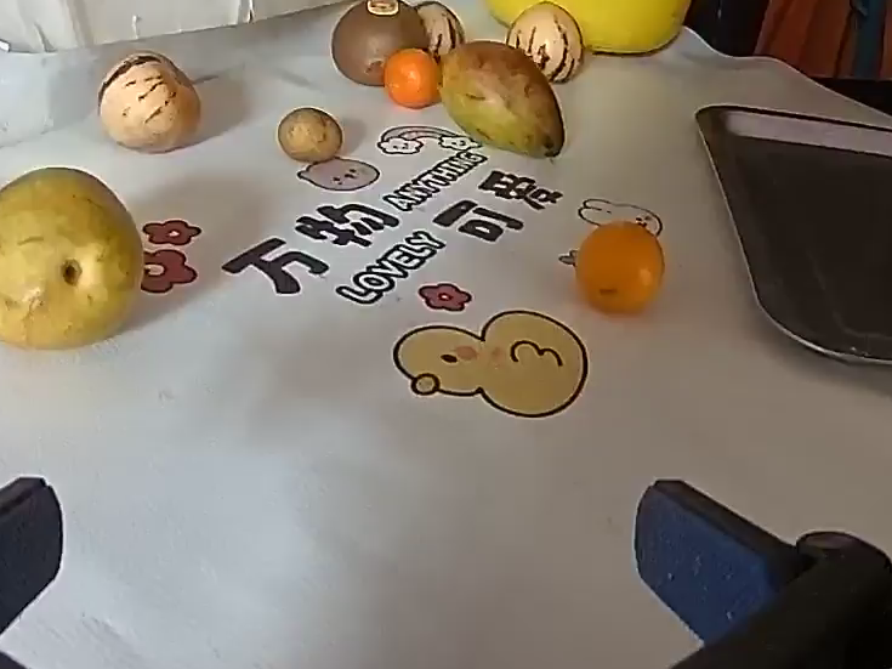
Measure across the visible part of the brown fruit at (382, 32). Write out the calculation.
Physical span ≈ 5.7 cm
Endpoints: (338, 69), (411, 9)
Span in pixels = √((411 − 338)² + (69 − 9)²) = 94 px
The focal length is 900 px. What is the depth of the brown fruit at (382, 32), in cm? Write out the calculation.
Distance = focal length × physical span / span in pixels = 900 × 5.7 / 94 = 54.6 cm
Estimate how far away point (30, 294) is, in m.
0.24
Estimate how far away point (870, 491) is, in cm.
24.5
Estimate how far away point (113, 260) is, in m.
0.24
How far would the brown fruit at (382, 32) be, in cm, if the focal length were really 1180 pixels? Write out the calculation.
Distance = focal length × physical span / span in pixels = 1180 × 5.7 / 94 = 71.6 cm
